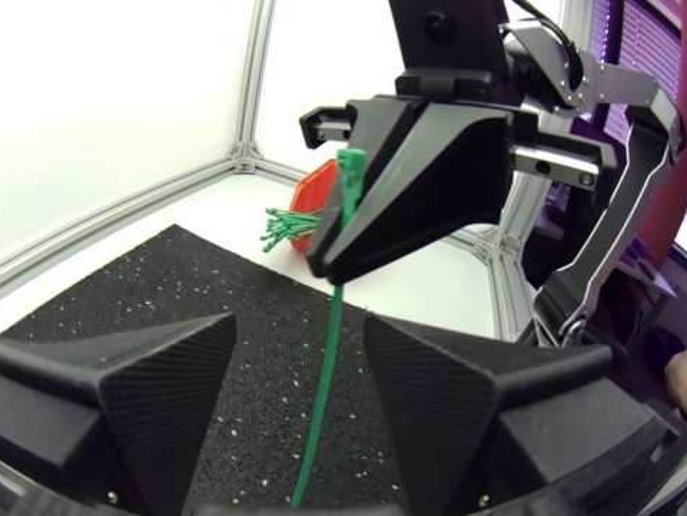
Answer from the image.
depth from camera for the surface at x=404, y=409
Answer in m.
Approximately 0.078 m
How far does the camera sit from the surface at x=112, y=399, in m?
Approximately 0.036 m
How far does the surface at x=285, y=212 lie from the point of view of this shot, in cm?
Approximately 49.7 cm
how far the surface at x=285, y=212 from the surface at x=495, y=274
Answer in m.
Approximately 0.450 m
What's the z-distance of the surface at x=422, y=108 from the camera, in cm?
Approximately 12.8 cm
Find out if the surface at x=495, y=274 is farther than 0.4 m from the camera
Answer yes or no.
Yes
